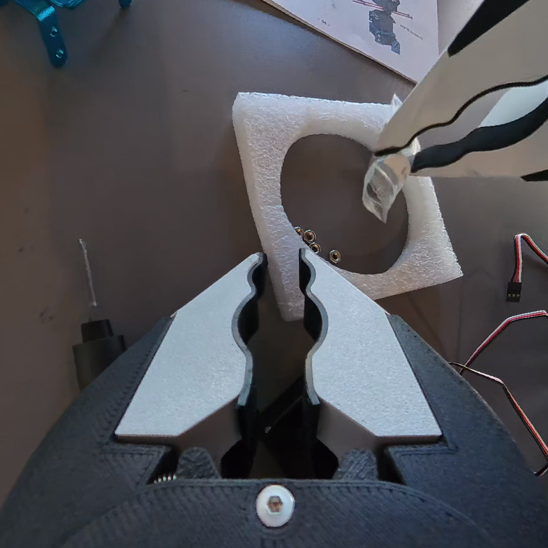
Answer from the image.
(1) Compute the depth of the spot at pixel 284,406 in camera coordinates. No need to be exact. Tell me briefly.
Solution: Close to 14 cm.
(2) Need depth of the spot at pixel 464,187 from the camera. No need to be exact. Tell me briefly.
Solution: About 23 cm from the camera.
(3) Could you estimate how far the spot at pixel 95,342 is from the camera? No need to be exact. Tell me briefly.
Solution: Looks like 11 cm.
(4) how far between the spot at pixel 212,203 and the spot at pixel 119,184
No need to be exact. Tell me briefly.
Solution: 4 cm
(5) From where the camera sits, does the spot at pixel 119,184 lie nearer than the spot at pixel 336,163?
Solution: yep
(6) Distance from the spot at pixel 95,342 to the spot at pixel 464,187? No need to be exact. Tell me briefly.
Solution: Around 25 cm.
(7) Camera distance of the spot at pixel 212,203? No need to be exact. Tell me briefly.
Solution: Close to 16 cm.
